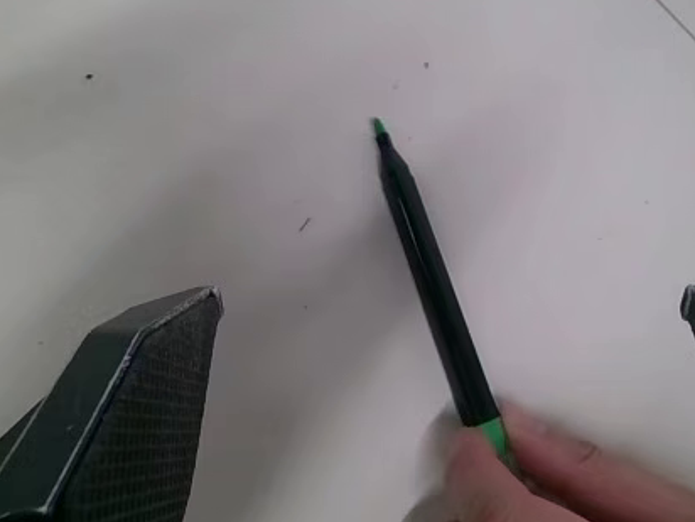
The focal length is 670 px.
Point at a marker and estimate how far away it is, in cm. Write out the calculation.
Position in the image: (424, 279)
Edge pixels: (372, 121), (489, 441)
Span in the image = sqrt((489 - 372)**2 + (441 - 121)**2) = 341 px
Real span ~ 10.2 cm
Distance from the camera = focal length * real span / span in the image = 670 * 10.2 / 341 = 20.0 cm
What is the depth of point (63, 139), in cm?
17.5
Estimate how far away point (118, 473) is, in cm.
6.6
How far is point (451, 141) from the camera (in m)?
0.217
